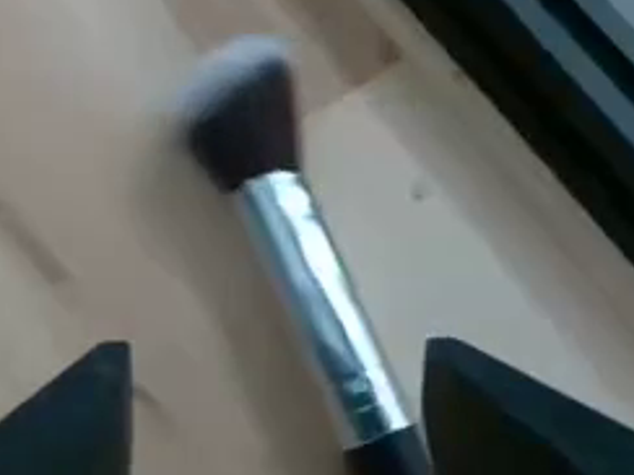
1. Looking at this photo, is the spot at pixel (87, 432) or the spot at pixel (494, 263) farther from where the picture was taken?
Farther: the spot at pixel (494, 263)
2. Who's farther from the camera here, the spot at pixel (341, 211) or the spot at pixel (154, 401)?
The spot at pixel (341, 211) is deeper.
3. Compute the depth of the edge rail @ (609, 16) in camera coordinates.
Roughly 16.8 cm.
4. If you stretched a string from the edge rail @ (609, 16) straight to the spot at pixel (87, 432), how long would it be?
My estimate is 13.3 cm.
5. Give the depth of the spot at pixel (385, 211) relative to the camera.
15.7 cm from the camera.
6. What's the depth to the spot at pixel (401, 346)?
Approximately 14.8 cm.
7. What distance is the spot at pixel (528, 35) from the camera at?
It's 16.3 cm away.
